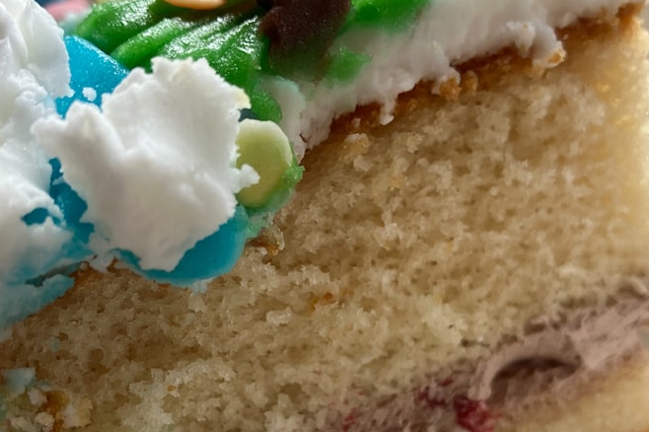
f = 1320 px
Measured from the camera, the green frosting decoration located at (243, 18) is 14.2cm away.
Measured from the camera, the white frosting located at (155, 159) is 12.3cm away.
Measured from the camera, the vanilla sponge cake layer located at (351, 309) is 15.0cm away.
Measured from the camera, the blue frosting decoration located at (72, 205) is 12.6cm away.
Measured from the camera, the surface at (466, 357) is 16.0cm away.
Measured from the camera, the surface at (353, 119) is 14.4cm away.
